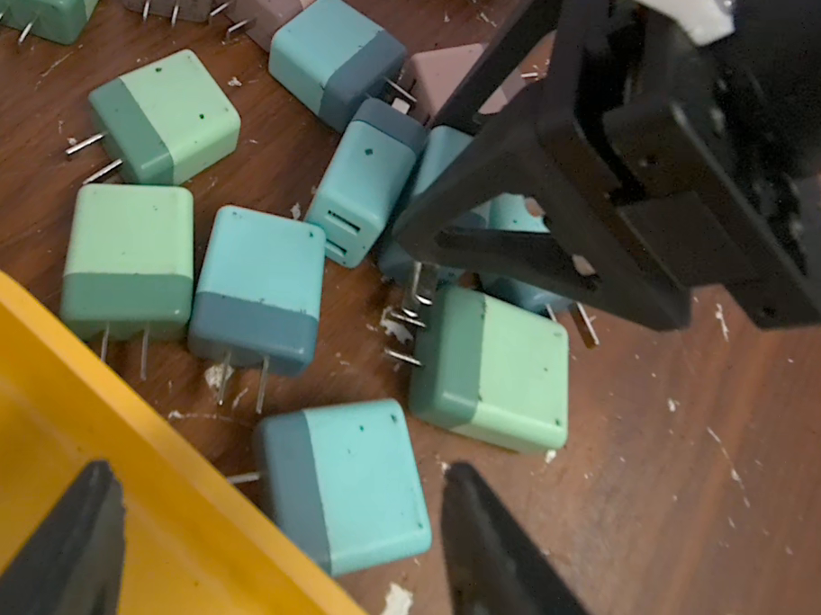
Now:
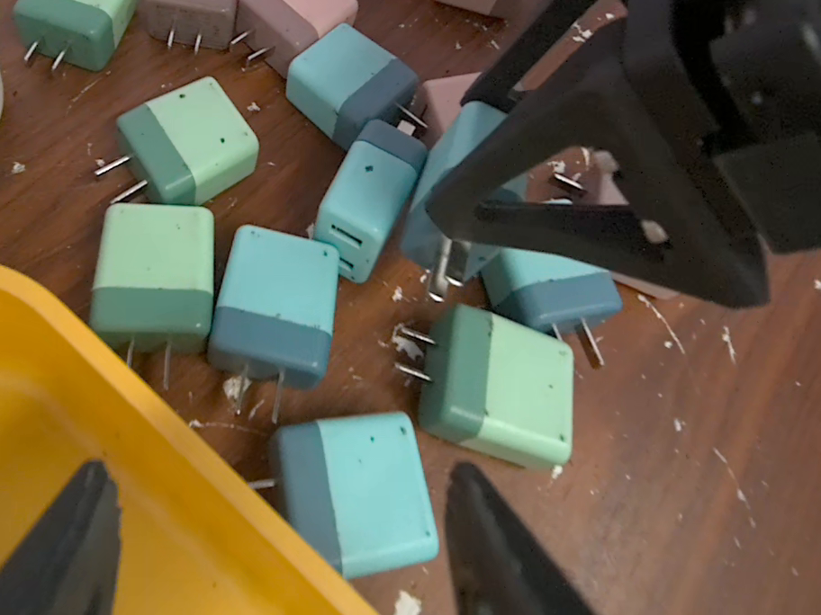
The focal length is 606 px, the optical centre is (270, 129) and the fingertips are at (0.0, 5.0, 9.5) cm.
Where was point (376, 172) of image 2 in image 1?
[375, 155]
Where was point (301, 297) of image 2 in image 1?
[286, 280]
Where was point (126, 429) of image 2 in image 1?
[102, 427]
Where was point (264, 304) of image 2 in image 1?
[247, 289]
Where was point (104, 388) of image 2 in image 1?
[77, 385]
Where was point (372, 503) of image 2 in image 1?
[361, 495]
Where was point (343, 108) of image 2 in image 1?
[329, 83]
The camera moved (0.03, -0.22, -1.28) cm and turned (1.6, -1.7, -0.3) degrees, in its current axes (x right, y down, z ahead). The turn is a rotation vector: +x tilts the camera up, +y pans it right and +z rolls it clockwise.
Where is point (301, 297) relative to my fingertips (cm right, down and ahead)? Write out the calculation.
In image 1: (286, 280)
Lens distortion: small
Without the rotation = (286, 280) rotated by (-1.6, 1.7, 0.3) degrees = (303, 298)
Parallax in x = 303 - 301 = 2 px, too small to triangulate
Depth ≈ 21.3 cm
Right of the camera ≈ 1.1 cm
Down from the camera ≈ 5.5 cm
From the fingertips = (right, down, depth) - fingertips = (1.1, 5.5, 21.3) - (0.0, 5.0, 9.5) = (1.1, 0.5, 11.8) cm
Is that point where the fingertips would close? no
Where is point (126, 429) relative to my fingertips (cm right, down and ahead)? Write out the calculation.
In image 1: (102, 427)
Lens distortion: small, but non-square pixels can throw off triangulation
Depth ≈ 17.0 cm
Right of the camera ≈ -4.1 cm
Down from the camera ≈ 7.8 cm
From the fingertips = (right, down, depth) - fingertips = (-4.1, 7.8, 17.0) - (0.0, 5.0, 9.5) = (-4.1, 2.8, 7.5) cm
Is that point where the fingertips would close? no
